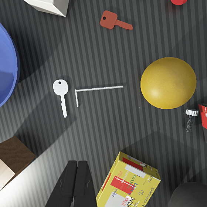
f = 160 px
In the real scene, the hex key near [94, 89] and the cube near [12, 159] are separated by one hundred forty-eight millimetres, point to point.
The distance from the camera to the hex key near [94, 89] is two hundred twelve millimetres.
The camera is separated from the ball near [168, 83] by one hundred forty-six millimetres.
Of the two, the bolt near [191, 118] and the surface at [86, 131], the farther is the surface at [86, 131].
